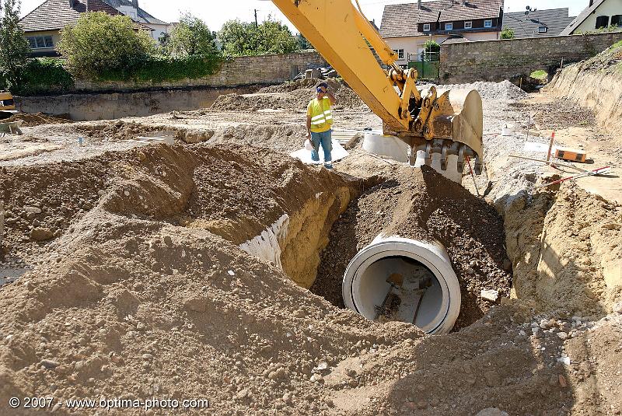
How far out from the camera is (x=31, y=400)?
2.80 meters

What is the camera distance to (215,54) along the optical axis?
85.3ft

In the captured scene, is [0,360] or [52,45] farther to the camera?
[52,45]

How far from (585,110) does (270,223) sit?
40.0 feet

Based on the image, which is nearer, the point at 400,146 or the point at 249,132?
the point at 400,146

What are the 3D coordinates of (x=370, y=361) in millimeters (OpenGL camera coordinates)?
(502, -1299, -4043)

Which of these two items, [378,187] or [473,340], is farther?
[378,187]

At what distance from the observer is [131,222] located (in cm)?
461

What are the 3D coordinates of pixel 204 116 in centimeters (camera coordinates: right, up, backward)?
(-406, 348, -1819)

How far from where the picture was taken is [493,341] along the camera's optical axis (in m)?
4.33

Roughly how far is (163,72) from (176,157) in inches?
851

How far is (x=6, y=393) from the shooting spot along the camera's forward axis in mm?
2760

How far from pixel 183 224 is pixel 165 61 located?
23.2 m

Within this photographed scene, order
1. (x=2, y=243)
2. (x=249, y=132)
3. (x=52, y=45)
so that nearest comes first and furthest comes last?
(x=2, y=243) → (x=249, y=132) → (x=52, y=45)

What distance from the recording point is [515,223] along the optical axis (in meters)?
7.15

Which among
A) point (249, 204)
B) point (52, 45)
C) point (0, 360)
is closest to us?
point (0, 360)

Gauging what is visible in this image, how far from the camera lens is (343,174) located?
29.3 ft

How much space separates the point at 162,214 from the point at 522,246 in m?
4.82

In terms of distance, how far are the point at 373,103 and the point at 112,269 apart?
12.3 ft

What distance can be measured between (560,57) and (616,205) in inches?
769

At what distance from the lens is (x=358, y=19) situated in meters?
5.89

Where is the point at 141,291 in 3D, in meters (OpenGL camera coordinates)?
(-1.38, -0.68, -3.89)

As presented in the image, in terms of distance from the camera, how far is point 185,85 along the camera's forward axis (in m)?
26.3
